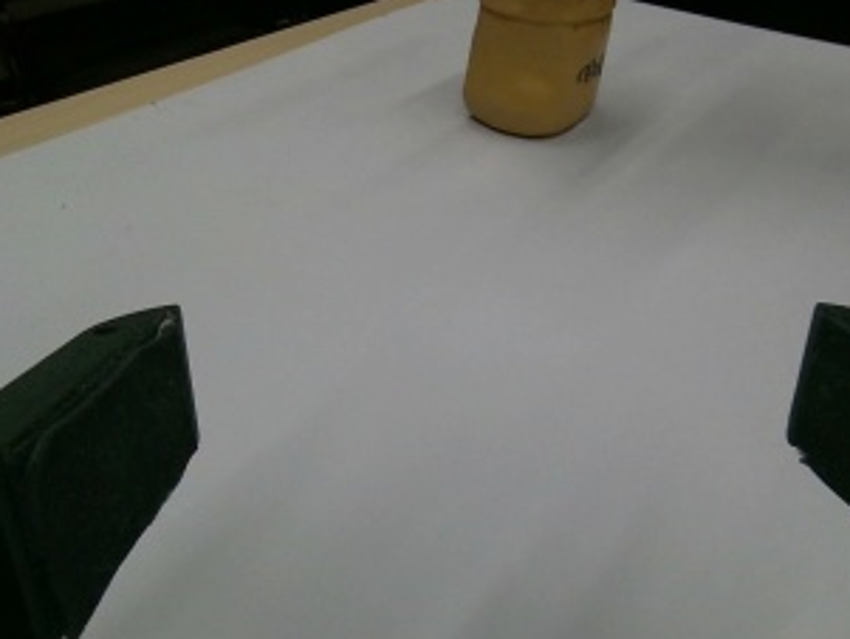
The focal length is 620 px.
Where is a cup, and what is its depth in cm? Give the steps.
Position in the image: (535, 55)
Edges: (473, 44), (601, 67)
Span in the image = sqrt((601 - 473)^2 + (67 - 44)^2) = 130 px
Real span: about 6.9 cm
Distance = focal length * real span / span in the image = 620 * 6.9 / 130 = 32.9 cm
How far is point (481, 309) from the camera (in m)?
0.232
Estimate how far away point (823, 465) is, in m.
0.087
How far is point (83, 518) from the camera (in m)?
0.066
